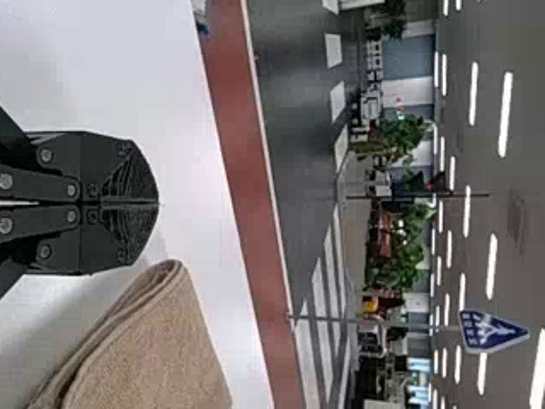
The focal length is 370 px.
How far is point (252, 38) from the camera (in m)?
2.964
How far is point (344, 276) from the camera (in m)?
7.165
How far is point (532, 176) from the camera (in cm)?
463.2
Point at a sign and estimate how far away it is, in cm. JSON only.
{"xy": [489, 334], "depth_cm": 290.7}
